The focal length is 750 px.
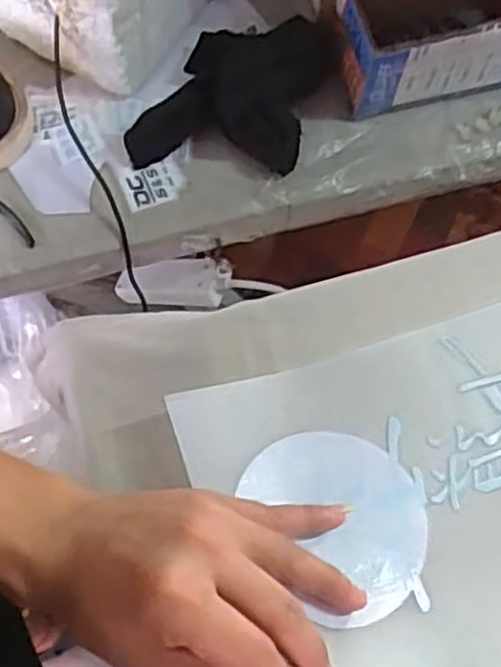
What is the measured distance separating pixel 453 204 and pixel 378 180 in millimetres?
93

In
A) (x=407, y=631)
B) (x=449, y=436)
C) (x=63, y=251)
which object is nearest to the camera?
(x=407, y=631)

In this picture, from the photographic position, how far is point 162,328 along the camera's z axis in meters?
0.429

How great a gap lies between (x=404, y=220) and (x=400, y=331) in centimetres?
27.1

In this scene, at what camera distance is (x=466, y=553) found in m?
0.377

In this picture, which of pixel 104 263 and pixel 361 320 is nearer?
pixel 361 320

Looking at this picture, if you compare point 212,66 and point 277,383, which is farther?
point 212,66

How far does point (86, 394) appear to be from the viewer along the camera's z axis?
16.82 inches

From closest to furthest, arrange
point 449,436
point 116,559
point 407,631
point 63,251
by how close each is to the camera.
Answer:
point 116,559 < point 407,631 < point 449,436 < point 63,251

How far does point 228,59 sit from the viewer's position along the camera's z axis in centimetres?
61.9

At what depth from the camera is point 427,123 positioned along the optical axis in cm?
63.4

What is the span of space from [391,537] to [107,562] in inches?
6.12

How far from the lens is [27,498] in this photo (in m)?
0.319

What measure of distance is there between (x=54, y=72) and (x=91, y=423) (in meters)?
0.362

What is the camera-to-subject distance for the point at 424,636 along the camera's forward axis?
1.170 feet

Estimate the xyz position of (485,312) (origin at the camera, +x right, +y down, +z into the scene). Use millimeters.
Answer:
(131, -11, 428)

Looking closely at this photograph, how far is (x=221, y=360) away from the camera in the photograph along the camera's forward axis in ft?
1.358

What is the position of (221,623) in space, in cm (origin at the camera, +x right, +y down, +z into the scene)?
(-1.1, 11.3, 28.2)

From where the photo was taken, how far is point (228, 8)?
0.674 metres

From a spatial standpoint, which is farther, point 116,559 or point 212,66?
point 212,66

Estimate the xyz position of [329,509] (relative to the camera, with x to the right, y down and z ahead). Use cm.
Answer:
(3.9, 8.7, 36.5)

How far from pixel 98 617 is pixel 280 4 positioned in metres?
0.575

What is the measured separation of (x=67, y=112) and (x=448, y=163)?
1.035 feet
